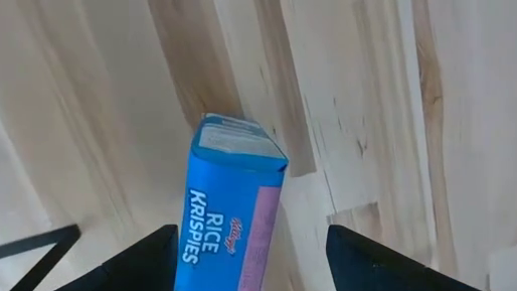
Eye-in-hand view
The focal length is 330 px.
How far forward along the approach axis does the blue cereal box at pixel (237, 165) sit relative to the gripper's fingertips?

I'd say 1.1 inches.

